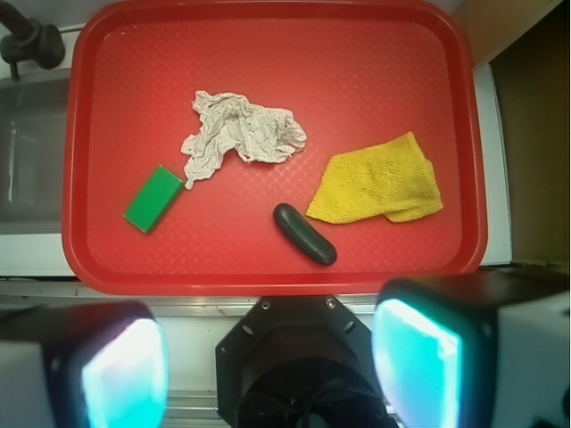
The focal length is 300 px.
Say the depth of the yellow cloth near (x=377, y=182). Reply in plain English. In camera coordinates, the yellow cloth near (x=377, y=182) has a depth of 26.1 centimeters.
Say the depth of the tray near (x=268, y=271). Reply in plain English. In camera coordinates, the tray near (x=268, y=271) has a depth of 27.5 centimeters.
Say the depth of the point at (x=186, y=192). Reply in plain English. In camera coordinates, the point at (x=186, y=192) has a depth of 27.7 centimeters.
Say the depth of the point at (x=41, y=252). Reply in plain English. In camera coordinates, the point at (x=41, y=252) has a depth of 28.1 centimeters.
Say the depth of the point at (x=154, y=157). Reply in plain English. In camera coordinates, the point at (x=154, y=157) has a depth of 28.0 centimeters.
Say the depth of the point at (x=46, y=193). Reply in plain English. In camera coordinates, the point at (x=46, y=193) has a depth of 28.3 centimeters.
